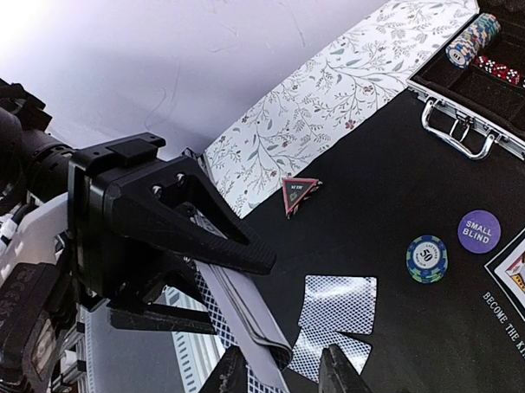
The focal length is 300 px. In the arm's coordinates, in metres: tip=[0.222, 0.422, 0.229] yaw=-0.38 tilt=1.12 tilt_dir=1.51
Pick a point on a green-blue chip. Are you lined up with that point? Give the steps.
Green-blue chip: at (427, 258)
Spot straight below the gripper: (402, 359)
Gap right in the image ≈ 0.044 m
Gap up in the image ≈ 0.087 m
Image right, in the arm's axes = (cos(yaw), sin(yaw)) = (cos(-0.38), sin(-0.38)) = (0.929, -0.371)
Image up, in the arm's axes = (-sin(yaw), cos(yaw)) = (0.371, 0.929)
Move = gap right × image right + gap up × image up = 0.044 × (0.929, -0.371) + 0.087 × (0.371, 0.929) = (0.073, 0.064) m
New position = tip + move = (0.222, 0.422) + (0.073, 0.064) = (0.295, 0.486) m
Distance to move = √(0.073² + 0.064²) = 0.097 m
Lined up (within 0.02 m)? 0.097 ≥ 0.02, so no
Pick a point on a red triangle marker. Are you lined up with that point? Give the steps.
Red triangle marker: at (300, 192)
Spot straight below the gripper: (402, 359)
Gap right in the image ≈ -0.095 m
Gap up in the image ≈ 0.230 m
Image right, in the arm's axes = (cos(yaw), sin(yaw)) = (cos(-0.38), sin(-0.38)) = (0.929, -0.371)
Image up, in the arm's axes = (-sin(yaw), cos(yaw)) = (0.371, 0.929)
Move = gap right × image right + gap up × image up = -0.095 × (0.929, -0.371) + 0.230 × (0.371, 0.929) = (-0.003, 0.249) m
New position = tip + move = (0.222, 0.422) + (-0.003, 0.249) = (0.219, 0.671) m
Distance to move = √((-0.003)² + 0.249²) = 0.249 m
Lined up (within 0.02 m)? 0.249 ≥ 0.02, so no
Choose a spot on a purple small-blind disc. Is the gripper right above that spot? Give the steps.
Purple small-blind disc: at (479, 231)
Spot straight below the gripper: (402, 359)
Gap right in the image ≈ 0.104 m
Gap up in the image ≈ 0.105 m
Image right, in the arm's axes = (cos(yaw), sin(yaw)) = (cos(-0.38), sin(-0.38)) = (0.929, -0.371)
Image up, in the arm's axes = (-sin(yaw), cos(yaw)) = (0.371, 0.929)
Move = gap right × image right + gap up × image up = 0.104 × (0.929, -0.371) + 0.105 × (0.371, 0.929) = (0.136, 0.059) m
New position = tip + move = (0.222, 0.422) + (0.136, 0.059) = (0.358, 0.481) m
Distance to move = √(0.136² + 0.059²) = 0.148 m
Lined up (within 0.02 m)? 0.148 ≥ 0.02, so no
